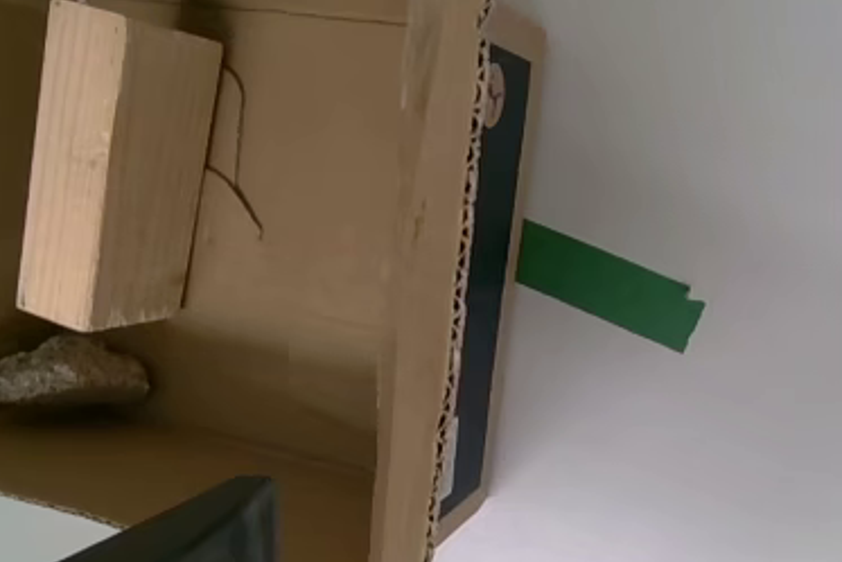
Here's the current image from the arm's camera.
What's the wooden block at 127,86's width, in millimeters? Around 64 millimeters, I'd say.
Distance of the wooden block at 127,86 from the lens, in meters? Around 0.328 meters.
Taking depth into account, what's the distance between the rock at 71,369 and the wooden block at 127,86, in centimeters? About 12.5 centimeters.
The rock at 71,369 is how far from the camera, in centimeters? It's about 37.6 centimeters away.
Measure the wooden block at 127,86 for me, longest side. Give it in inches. Approximately 4.7 inches.
